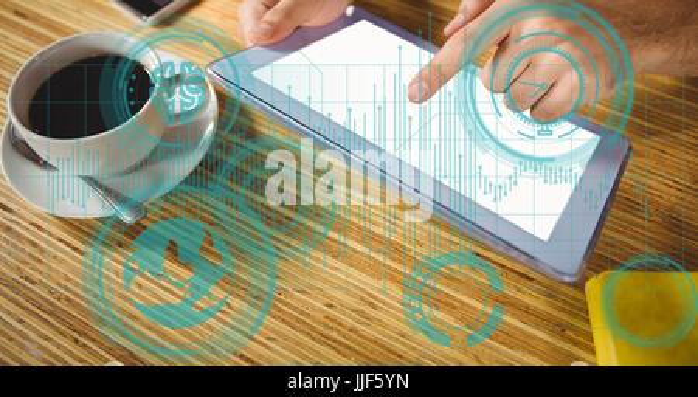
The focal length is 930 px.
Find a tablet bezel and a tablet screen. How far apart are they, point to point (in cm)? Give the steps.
Tablet bezel: at (444, 199), depth ≈ 52.0 cm
Tablet screen: at (433, 126), depth ≈ 54.6 cm
Gap in the image plane ≈ 4.3 cm
Depth gap = 54.6 − 52.0 = 2.6 cm
Total distance = √(gap in the image plane² + depth gap²) = √(4.3² + 2.6²) = 5.0 cm
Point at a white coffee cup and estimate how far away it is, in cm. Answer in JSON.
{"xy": [101, 143], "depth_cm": 50.7}
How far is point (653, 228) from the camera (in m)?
0.537
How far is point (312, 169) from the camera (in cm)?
56.1
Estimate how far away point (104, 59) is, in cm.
54.6
